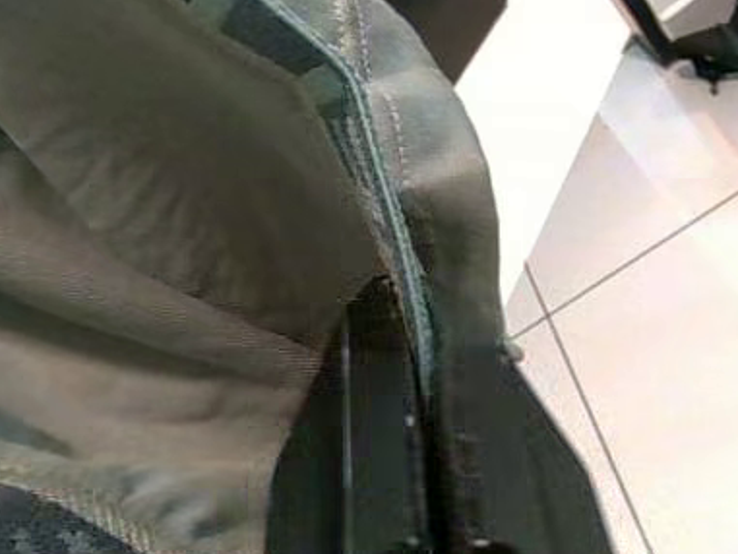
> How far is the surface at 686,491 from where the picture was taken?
The depth is 90.3 centimeters.
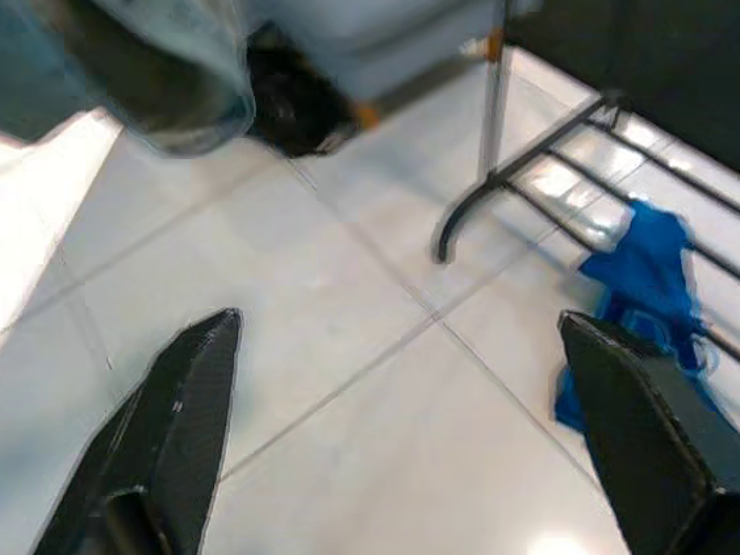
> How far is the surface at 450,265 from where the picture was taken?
The depth is 95.6 centimeters.
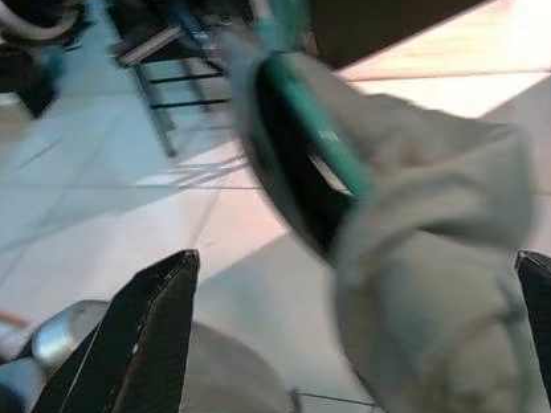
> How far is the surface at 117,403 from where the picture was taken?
The depth is 7.2 centimeters.
